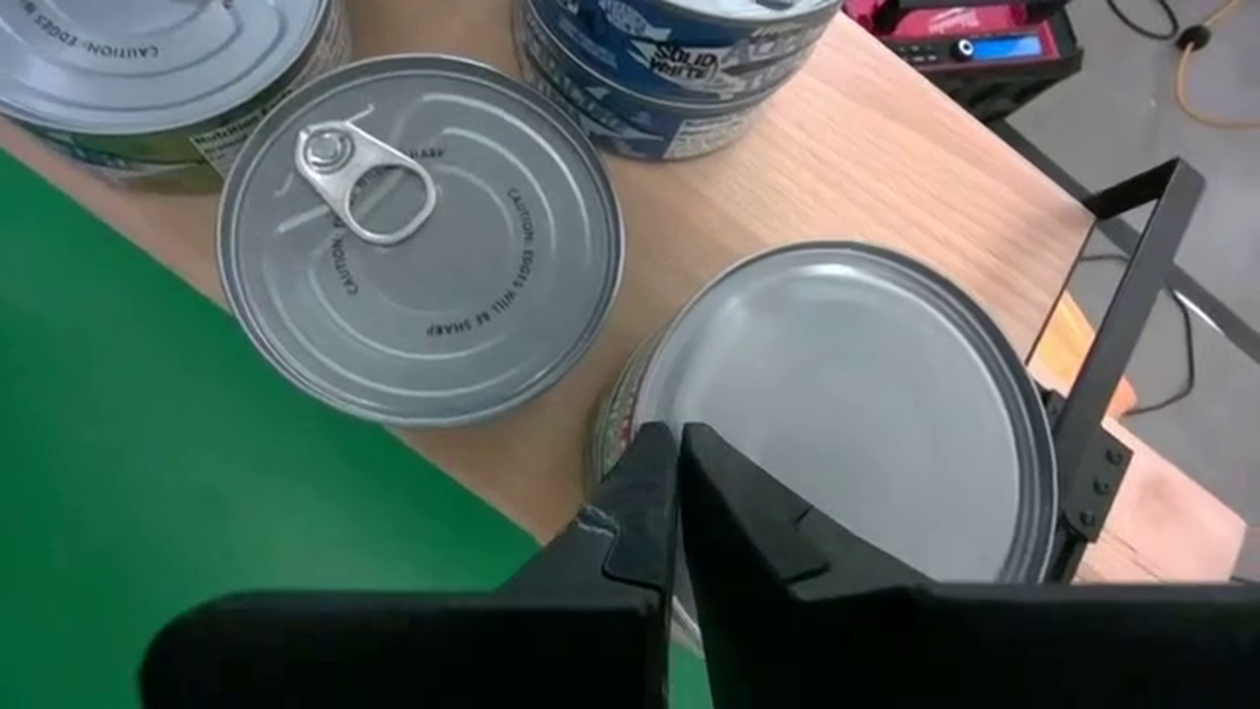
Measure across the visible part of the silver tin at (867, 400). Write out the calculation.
Real span ≈ 8.0 cm
Edge pixels: (658, 337), (1051, 457)
Apparent span = √((1051 − 658)² + (457 − 337)²) = 411 px
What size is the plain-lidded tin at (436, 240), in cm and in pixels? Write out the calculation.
Real span ≈ 8.5 cm
Edge pixels: (219, 240), (621, 240)
Apparent span = 621 − 219 = 402 px
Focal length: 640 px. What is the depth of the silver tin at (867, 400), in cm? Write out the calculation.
Distance from the camera = focal length × real span / apparent span = 640 × 8.0 / 411 = 12.5 cm
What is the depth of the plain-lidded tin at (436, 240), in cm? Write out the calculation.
Distance from the camera = focal length × real span / apparent span = 640 × 8.5 / 402 = 13.5 cm
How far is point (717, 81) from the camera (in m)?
0.15
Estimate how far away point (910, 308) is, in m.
0.13
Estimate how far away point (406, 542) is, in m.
0.29
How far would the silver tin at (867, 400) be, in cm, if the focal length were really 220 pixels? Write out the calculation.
Distance from the camera = focal length × real span / apparent span = 220 × 8.0 / 411 = 4.3 cm
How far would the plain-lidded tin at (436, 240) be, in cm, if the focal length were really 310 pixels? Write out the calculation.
Distance from the camera = focal length × real span / apparent span = 310 × 8.5 / 402 = 6.6 cm
